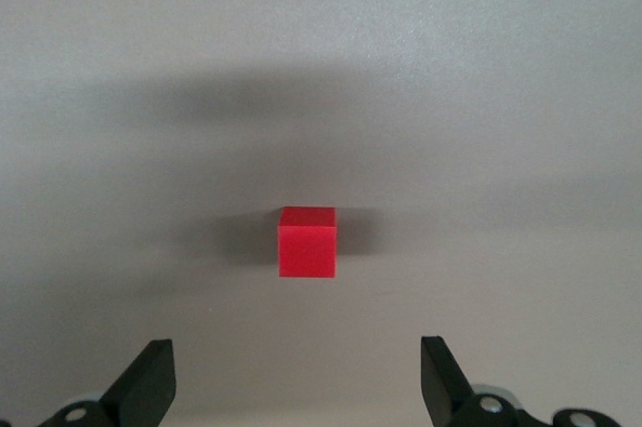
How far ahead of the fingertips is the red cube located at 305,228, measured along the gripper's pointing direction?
Looks like 9.5 centimetres.
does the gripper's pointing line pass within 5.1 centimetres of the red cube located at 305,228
Yep
